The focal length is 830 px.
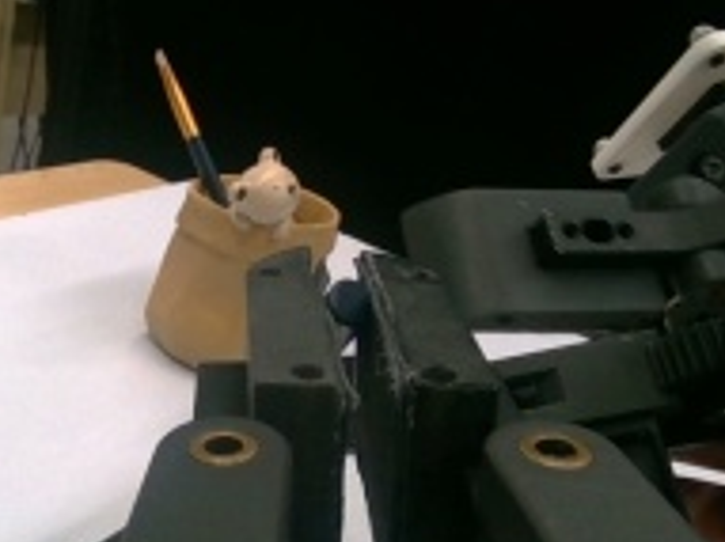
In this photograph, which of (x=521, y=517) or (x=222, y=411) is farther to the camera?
(x=222, y=411)

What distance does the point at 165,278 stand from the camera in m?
0.37

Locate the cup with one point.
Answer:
[233,278]

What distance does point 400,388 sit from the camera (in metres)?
0.09

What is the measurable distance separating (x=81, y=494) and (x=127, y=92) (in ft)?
3.78

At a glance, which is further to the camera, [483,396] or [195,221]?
[195,221]

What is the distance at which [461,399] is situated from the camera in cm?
8.3

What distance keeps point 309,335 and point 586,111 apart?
85.9 centimetres

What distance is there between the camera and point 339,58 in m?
1.04

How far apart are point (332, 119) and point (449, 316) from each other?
977 mm

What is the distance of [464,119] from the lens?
967 mm

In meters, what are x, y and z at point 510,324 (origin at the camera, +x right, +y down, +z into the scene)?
(0.027, 0.010, 0.159)

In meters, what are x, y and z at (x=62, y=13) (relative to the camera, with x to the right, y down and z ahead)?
(-0.527, -0.454, 1.413)

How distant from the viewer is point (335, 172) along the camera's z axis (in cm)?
105.8

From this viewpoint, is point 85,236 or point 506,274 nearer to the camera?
point 506,274

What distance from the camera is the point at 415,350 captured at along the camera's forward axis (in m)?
0.09

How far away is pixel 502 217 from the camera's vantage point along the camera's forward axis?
16.9 cm

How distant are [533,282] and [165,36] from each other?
3.871ft
